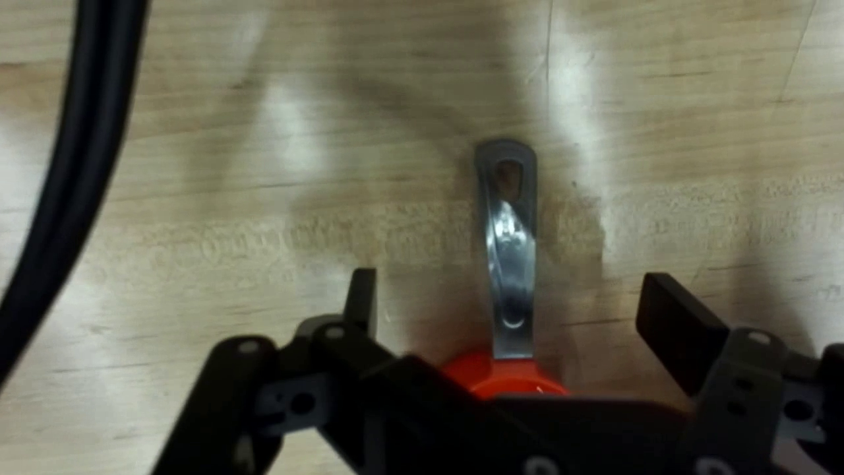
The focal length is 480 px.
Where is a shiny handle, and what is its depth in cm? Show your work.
Pixel: (508, 216)
Edges: (505, 140), (505, 358)
Size in the image = 358 − 140 = 218 px
True size ≈ 7.1 cm
Depth = focal length × true size / size in the image = 480 × 7.1 / 218 = 15.6 cm
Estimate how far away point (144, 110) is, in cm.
15.0
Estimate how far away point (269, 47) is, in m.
0.148
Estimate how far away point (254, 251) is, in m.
0.166
